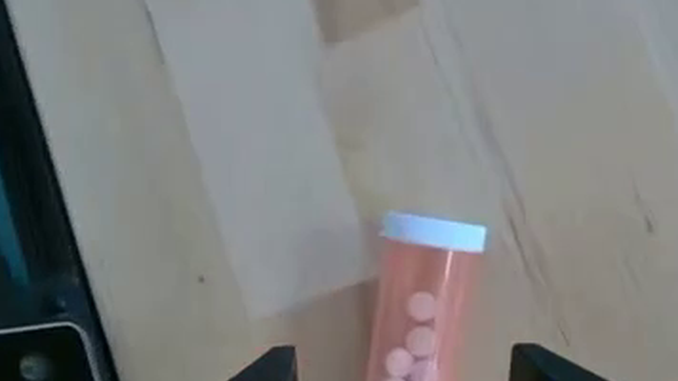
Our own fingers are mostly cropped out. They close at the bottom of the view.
forward TCP travel left to the pink bottle at column 414, row 343: 2.4 inches
